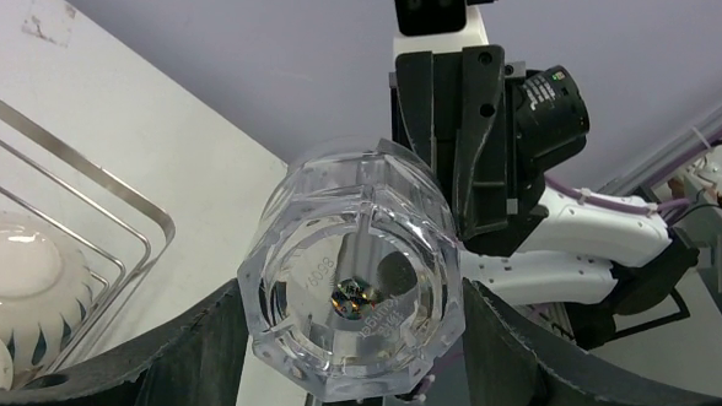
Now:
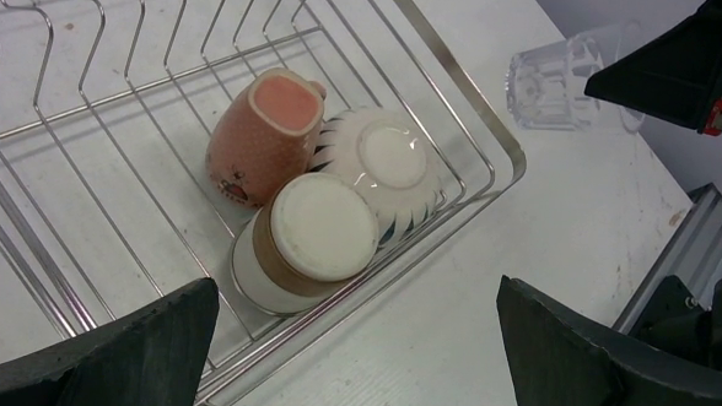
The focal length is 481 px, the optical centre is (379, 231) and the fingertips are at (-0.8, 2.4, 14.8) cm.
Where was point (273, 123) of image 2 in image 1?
out of view
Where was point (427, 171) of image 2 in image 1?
[66, 264]
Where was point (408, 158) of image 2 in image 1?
[32, 258]
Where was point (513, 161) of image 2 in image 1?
[162, 225]
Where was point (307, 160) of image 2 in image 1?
out of view
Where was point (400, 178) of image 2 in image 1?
[30, 283]
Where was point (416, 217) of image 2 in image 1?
[70, 318]
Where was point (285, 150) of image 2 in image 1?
out of view
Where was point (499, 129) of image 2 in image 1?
[136, 200]
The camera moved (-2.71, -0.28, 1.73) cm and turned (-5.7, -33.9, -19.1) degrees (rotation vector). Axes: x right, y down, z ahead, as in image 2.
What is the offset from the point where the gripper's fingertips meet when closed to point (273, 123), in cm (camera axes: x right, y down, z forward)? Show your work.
Match in image 1: out of view, so can't triangulate
Depth ≈ 27.0 cm
Right of the camera = (x − centre x) × depth ÷ focal length = (273 − 379) × 27.0 ÷ 481 = -6.0 cm
Down from the camera = (y − centre y) × depth ÷ focal length = (123 − 231) × 27.0 ÷ 481 = -6.1 cm
From the fingertips = (right, down, depth) − fingertips = (-6.0, -6.1, 27.0) − (-0.8, 2.4, 14.8) = (-5.2, -8.5, 12.2) cm
Between the fingers? no
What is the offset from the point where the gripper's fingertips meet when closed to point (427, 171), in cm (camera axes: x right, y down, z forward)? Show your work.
Match in image 1: (66, 264)
Lens distortion: small, but the shift is too small to rely on once the turn is undone
Depth ≈ 35.8 cm
Right of the camera = (x − centre x) × depth ÷ focal length = (427 − 379) × 35.8 ÷ 481 = 3.6 cm
Down from the camera = (y − centre y) × depth ÷ focal length = (171 − 231) × 35.8 ÷ 481 = -4.5 cm
From the fingertips = (right, down, depth) − fingertips = (3.6, -4.5, 35.8) − (-0.8, 2.4, 14.8) = (4.4, -6.9, 21.0) cm
Between the fingers? no
